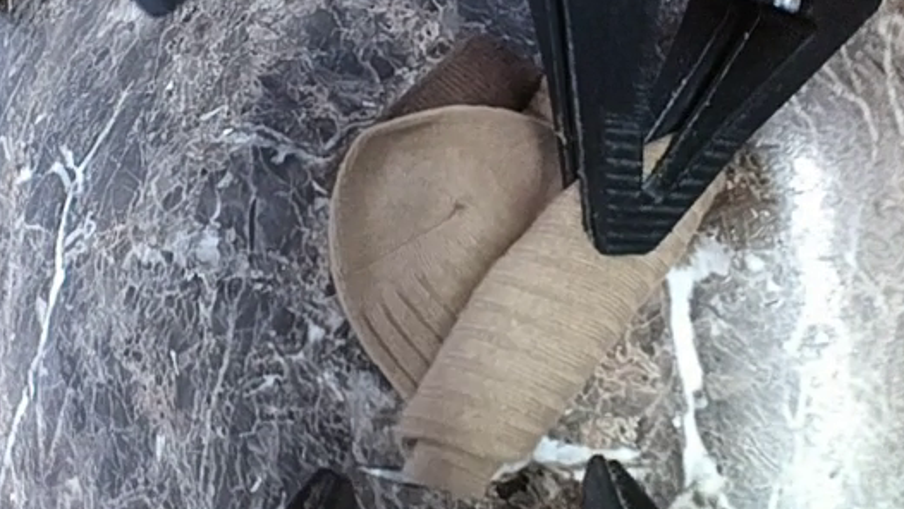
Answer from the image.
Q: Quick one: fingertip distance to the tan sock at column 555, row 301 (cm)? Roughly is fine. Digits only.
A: 4
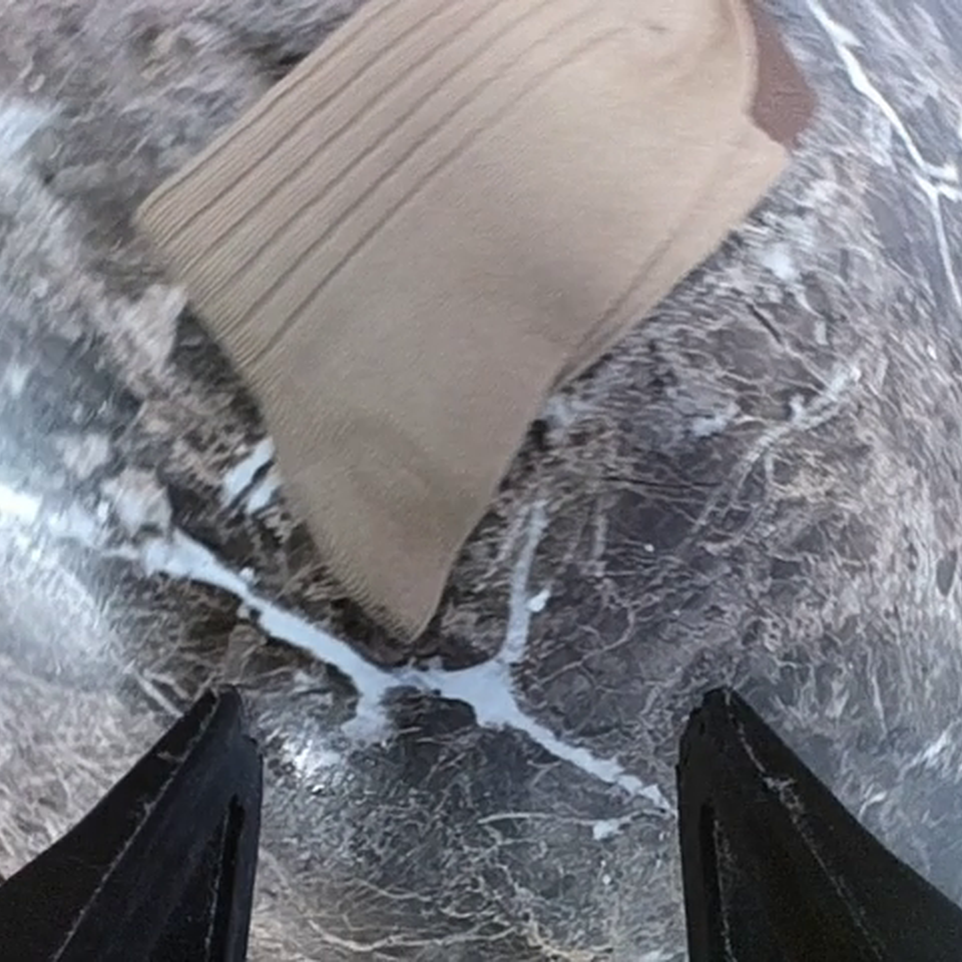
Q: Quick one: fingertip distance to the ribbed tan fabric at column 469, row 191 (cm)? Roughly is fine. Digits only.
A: 11
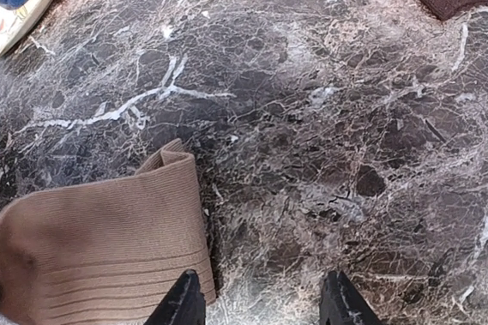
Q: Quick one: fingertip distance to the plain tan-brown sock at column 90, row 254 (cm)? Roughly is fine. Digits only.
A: 10
